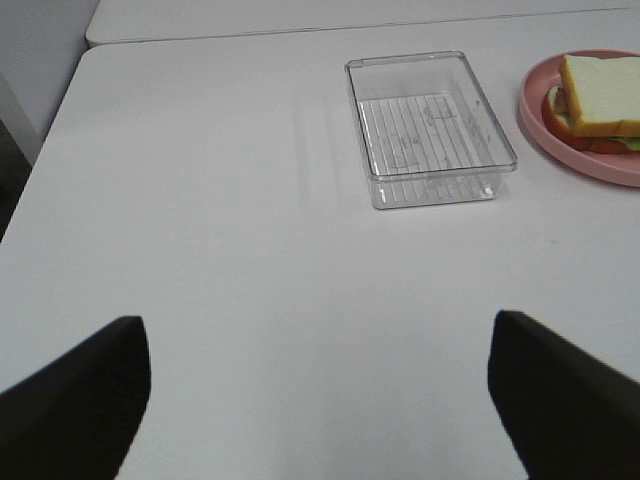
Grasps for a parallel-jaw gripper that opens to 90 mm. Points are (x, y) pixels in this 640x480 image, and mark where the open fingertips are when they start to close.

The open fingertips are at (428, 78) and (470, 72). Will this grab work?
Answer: No

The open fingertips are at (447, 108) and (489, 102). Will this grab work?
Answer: Yes

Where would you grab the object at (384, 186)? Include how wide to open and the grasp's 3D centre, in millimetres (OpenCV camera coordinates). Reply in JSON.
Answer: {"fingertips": [[453, 124], [498, 117]], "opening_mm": 50, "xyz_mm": [167, -103, 524]}

